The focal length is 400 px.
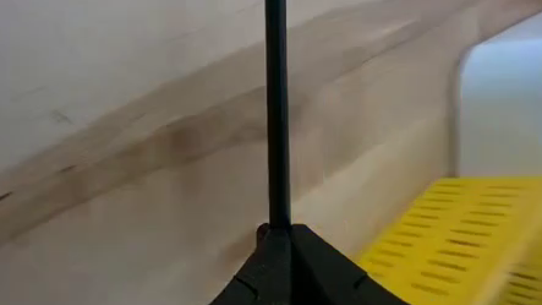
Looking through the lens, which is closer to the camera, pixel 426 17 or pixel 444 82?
pixel 426 17

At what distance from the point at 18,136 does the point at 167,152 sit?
0.115 ft

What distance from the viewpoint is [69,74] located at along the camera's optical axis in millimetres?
85

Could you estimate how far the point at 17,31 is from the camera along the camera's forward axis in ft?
0.255

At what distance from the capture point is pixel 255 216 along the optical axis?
0.129 metres

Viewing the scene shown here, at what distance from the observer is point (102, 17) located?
0.088 m

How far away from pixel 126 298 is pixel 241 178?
0.156ft

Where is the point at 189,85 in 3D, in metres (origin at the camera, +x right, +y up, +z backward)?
(-0.022, 0.018, -0.106)

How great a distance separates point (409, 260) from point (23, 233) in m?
0.131

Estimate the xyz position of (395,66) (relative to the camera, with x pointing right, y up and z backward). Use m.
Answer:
(0.051, 0.035, -0.169)

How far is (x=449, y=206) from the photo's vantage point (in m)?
0.177

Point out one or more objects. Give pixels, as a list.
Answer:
- thin brush (274, 83)

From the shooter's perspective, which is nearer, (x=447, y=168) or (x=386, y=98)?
(x=386, y=98)

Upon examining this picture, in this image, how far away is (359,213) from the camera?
0.554ft

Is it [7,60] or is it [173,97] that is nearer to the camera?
[7,60]

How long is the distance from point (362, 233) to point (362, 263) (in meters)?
0.015

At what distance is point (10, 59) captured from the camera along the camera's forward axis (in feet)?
0.254

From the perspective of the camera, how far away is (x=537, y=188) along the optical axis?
6.60 inches
